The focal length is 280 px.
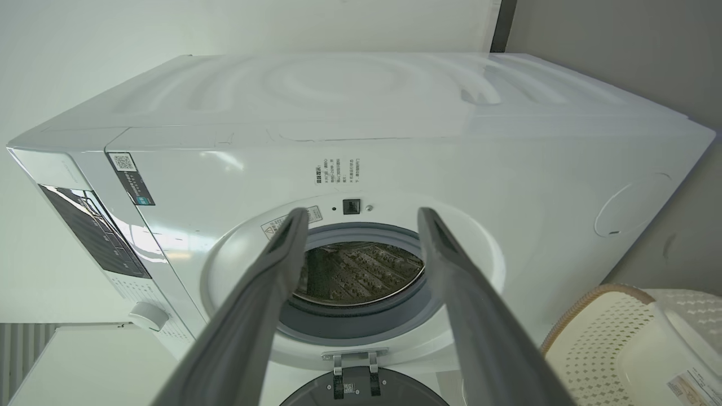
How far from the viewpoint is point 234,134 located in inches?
11.14

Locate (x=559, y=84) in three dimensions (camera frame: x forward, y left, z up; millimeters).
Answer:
(471, -345, 200)

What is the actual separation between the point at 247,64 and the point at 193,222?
38.6 centimetres

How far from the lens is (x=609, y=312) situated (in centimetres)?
39.6

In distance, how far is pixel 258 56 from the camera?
0.64 m

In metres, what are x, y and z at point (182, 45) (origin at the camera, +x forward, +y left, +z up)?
(0.690, 0.449, 0.391)

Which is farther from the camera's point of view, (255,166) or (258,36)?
(258,36)

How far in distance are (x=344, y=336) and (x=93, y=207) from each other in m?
0.46

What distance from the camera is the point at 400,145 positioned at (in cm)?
28.3

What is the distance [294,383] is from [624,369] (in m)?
0.65

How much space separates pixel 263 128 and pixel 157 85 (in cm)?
26.1

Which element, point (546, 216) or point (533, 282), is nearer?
point (546, 216)

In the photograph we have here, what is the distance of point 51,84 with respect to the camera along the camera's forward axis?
2.284 feet

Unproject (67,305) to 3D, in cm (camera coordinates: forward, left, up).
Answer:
(115.5, 128.3, -46.7)

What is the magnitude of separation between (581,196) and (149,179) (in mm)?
507

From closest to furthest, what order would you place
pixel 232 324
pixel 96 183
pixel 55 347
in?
1. pixel 232 324
2. pixel 96 183
3. pixel 55 347

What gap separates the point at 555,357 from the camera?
0.48 meters

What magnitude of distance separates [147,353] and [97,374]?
199mm

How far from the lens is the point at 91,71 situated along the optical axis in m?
0.69

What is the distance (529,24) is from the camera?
67.6 centimetres

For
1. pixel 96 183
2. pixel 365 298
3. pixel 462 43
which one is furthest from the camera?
pixel 462 43

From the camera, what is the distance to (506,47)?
0.78m

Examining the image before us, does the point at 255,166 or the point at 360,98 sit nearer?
the point at 255,166
